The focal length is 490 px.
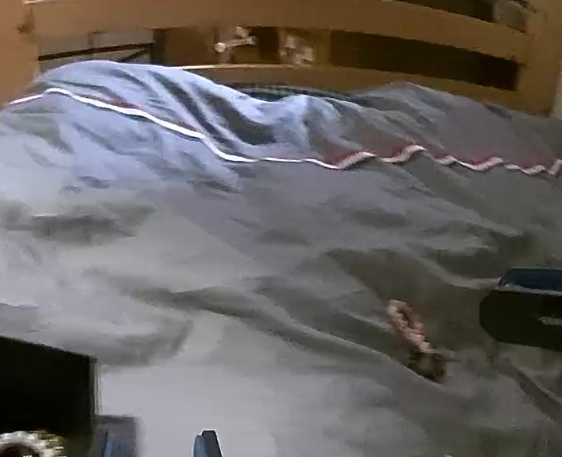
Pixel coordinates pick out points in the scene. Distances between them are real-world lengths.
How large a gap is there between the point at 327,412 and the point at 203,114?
0.39m

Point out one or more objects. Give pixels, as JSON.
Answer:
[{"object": "pink bead bracelet", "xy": [408, 325]}, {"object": "grey duvet", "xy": [242, 249]}]

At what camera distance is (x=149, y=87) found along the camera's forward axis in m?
0.54

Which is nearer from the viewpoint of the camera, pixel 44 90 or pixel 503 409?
pixel 503 409

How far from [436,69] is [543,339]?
98.1 cm

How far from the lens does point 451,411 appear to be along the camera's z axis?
304 mm

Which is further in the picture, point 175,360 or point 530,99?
point 530,99

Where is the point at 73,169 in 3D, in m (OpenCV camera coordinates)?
(-0.169, -0.054, 0.383)

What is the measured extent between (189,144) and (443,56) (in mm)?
718

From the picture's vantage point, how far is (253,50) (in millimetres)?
1672

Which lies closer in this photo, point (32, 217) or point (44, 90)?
point (32, 217)

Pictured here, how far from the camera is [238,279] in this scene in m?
0.34

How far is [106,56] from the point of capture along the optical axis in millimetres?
1799

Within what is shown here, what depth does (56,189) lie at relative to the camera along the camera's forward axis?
358 mm

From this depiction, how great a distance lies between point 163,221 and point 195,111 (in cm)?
22.9

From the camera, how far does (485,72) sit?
1026mm

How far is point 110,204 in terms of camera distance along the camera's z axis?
1.221 feet

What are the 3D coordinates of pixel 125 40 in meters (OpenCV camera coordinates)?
(-0.555, -0.760, 1.768)
